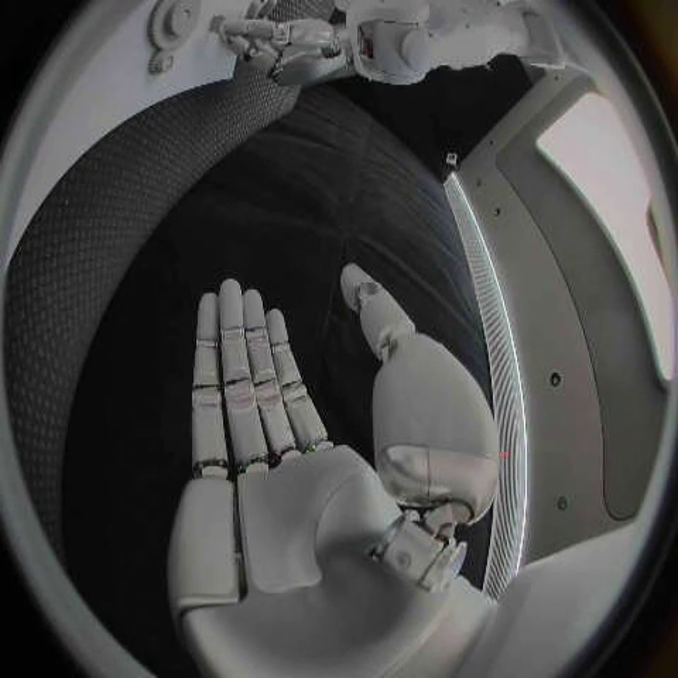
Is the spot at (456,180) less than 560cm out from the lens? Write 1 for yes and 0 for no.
1
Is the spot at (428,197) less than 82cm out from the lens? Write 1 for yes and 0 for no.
0
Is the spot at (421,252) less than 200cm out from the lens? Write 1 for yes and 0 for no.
1
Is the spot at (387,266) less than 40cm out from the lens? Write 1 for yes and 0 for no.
0
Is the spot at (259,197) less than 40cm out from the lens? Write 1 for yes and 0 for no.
0
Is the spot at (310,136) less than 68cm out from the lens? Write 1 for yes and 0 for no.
0
